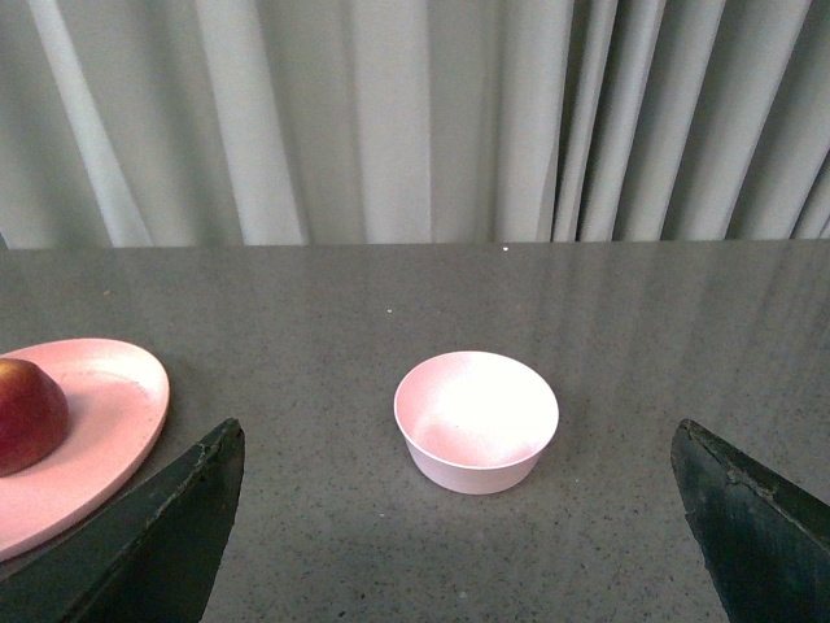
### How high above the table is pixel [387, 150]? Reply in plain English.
Relative to the table, the height of pixel [387, 150] is 13.7 cm.

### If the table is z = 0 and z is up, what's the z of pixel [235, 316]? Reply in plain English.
Relative to the table, the height of pixel [235, 316] is 0.0 cm.

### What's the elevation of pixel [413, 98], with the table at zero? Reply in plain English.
Measured up from the table, pixel [413, 98] is at 20.0 cm.

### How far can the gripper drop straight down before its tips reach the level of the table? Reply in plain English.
To bring its tips level with the table, the hand must descend 23.5 cm.

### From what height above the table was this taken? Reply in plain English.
The lens's height over the table is 30.8 cm.

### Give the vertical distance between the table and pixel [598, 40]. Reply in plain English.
Pixel [598, 40] is 26.3 cm above the table.

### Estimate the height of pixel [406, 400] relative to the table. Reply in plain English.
Pixel [406, 400] is 2.8 cm above the table.

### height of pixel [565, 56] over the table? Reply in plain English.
Relative to the table, the height of pixel [565, 56] is 24.8 cm.

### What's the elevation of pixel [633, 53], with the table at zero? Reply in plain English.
Relative to the table, the height of pixel [633, 53] is 25.1 cm.

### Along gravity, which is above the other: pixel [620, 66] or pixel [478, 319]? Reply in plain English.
Of pixel [620, 66] and pixel [478, 319], pixel [620, 66] is higher.

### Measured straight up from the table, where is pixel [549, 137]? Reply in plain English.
Measured up from the table, pixel [549, 137] is at 15.9 cm.

